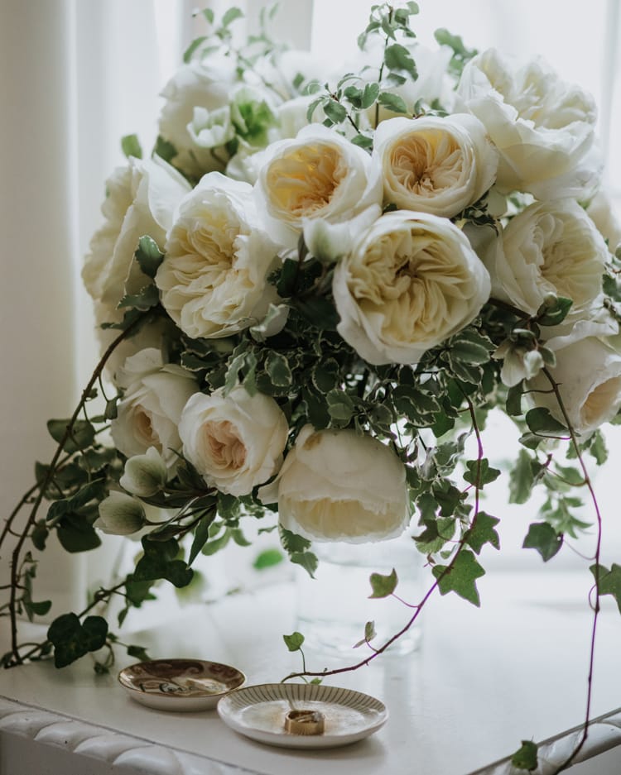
How far does the glass vase located at <352, 591> sit from the cream colored rose located at <217, 261>, in centimetres? Round it. Leave out the unit. -> 27
How much distance separates the camera from the spot at <210, 293>, in centimetres? Round it. Leave out the unit. -> 88
How far is the glass vase from me, looking through this camera, in centimetres? Round it. Leave out the unit. -> 103
The trailing vine stem located at <47, 481> is how far from the camera, in centimetres? Round it. Leave out the unit. -> 98
the cream colored rose located at <217, 261> further than 140 cm from cam -> No
Give me the direct distance from the trailing vine stem located at <47, 481> to the striped ceramic plate located at <304, 696>. (Unit: centimetres) Round it. Leave out the unit. -> 23
How far does the camera sit from the striped ceramic plate, in centimetres? Round it. Leave out the unit. -> 91
